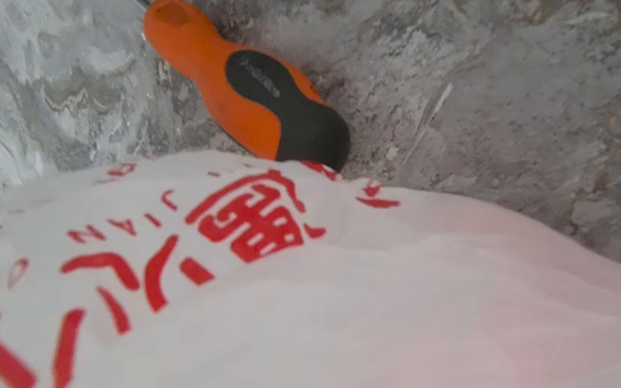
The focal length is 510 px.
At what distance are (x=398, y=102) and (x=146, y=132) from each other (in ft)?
0.503

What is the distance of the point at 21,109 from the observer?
0.373 metres

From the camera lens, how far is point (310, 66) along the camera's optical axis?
0.200 metres

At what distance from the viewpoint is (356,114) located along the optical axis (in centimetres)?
18.8

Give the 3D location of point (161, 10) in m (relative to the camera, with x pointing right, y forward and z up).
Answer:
(-0.057, 0.222, 0.067)

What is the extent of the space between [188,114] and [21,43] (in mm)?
168

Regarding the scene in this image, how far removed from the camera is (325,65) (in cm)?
19.5

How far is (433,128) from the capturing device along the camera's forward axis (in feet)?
0.551

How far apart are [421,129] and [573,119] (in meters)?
0.049

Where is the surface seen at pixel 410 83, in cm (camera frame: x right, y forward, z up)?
(3.4, 17.2, 3.4)

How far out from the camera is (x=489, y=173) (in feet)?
0.513

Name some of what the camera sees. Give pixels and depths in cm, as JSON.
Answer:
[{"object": "orange-handled screwdriver", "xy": [249, 79], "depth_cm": 18.2}]

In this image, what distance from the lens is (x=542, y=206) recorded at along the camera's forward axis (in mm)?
146

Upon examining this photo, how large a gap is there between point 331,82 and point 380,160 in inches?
1.32

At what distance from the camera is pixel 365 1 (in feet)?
0.591
